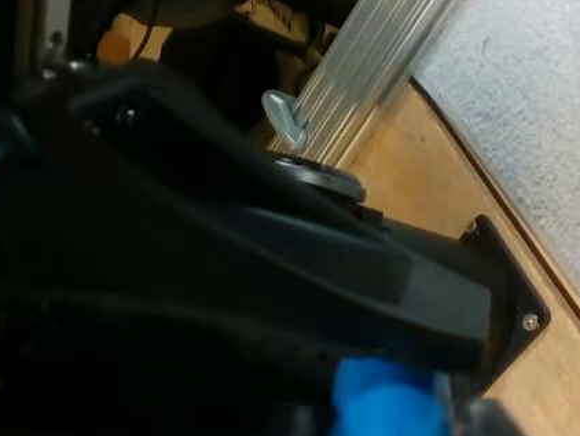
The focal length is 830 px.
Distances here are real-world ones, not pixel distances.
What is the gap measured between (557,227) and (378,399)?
0.32 m

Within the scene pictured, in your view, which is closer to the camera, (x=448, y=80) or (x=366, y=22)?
(x=448, y=80)

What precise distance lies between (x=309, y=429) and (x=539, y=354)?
32.0 centimetres

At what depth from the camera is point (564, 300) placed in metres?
0.39

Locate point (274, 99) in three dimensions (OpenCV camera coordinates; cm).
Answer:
(-1.2, -8.9, 62.9)

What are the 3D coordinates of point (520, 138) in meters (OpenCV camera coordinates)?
(0.122, -0.042, 0.436)

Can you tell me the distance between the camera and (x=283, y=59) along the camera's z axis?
2.28 m

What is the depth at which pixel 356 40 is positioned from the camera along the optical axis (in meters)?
0.58

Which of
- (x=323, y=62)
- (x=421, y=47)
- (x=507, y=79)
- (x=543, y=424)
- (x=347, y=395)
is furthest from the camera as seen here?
(x=323, y=62)

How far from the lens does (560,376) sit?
1.239 feet

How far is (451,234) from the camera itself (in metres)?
0.47

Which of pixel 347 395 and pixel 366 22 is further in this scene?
pixel 366 22

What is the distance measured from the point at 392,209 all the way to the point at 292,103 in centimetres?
14.9

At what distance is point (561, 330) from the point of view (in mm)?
384

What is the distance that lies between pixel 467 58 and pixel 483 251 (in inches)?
4.93

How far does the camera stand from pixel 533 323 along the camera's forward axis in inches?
15.53

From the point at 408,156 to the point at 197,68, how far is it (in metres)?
1.68

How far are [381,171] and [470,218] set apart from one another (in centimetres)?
10.1

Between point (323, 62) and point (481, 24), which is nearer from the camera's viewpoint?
point (481, 24)

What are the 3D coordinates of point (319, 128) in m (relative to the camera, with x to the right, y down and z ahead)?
(0.021, -0.063, 0.592)

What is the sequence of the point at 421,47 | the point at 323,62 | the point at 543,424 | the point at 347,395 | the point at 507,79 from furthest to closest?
the point at 323,62
the point at 421,47
the point at 507,79
the point at 543,424
the point at 347,395

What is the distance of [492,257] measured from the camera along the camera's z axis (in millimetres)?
425

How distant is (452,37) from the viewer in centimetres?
50.9
